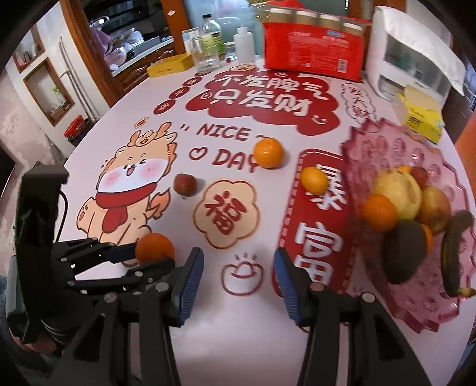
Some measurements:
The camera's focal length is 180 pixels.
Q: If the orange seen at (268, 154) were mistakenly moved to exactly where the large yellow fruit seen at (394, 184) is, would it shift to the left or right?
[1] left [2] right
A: [2] right
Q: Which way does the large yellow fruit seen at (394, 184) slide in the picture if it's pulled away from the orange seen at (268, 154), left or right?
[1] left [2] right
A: [2] right
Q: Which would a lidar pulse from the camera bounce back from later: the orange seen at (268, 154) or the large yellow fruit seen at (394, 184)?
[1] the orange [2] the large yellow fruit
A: [1] the orange
